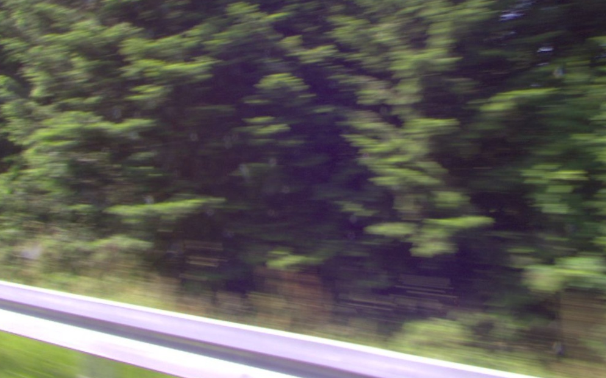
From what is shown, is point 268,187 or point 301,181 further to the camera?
point 301,181

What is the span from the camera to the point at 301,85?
11.6 metres

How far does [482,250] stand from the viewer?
9295mm

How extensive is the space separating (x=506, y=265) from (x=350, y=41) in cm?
445

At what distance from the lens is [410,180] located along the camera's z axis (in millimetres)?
8675

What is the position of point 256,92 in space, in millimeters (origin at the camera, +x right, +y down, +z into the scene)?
(-898, -1805, 11686)

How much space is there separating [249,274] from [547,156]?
5.34 m

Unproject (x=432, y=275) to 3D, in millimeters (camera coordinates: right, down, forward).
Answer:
(2237, 1430, 10238)

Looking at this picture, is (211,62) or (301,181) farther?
(301,181)

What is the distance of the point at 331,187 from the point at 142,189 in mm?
3225

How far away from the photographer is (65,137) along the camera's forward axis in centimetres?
1075

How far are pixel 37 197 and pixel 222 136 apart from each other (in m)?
4.02

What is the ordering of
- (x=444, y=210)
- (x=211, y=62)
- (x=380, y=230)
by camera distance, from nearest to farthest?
1. (x=444, y=210)
2. (x=380, y=230)
3. (x=211, y=62)

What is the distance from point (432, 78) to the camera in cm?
933

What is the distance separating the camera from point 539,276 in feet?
28.8

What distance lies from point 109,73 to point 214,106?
6.72 ft

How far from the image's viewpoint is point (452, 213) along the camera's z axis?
29.5 feet

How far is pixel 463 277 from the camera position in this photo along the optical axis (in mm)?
10744

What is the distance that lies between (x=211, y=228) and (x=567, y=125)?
6.16m

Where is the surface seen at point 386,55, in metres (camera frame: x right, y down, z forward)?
(1.53, -2.33, 10.70)

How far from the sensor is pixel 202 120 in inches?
408

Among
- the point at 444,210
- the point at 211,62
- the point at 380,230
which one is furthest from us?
the point at 211,62

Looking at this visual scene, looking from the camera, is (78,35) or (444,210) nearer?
(444,210)
